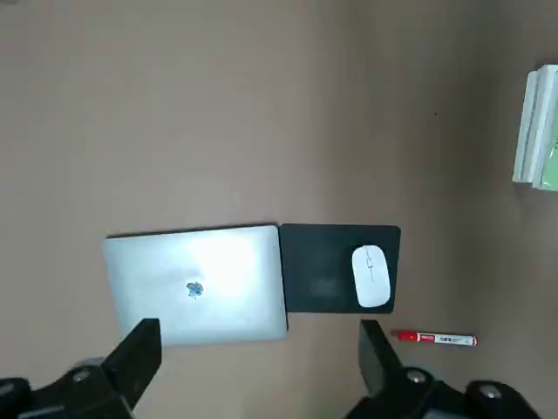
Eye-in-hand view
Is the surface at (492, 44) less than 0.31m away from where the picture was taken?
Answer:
Nope.
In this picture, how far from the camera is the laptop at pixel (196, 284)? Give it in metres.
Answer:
The laptop at pixel (196, 284) lies at roughly 0.596m from the camera.
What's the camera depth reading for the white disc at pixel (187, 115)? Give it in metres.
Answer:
I don't see a white disc.
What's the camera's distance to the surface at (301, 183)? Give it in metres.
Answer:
From where the picture was taken, the surface at (301, 183) is about 0.568m away.
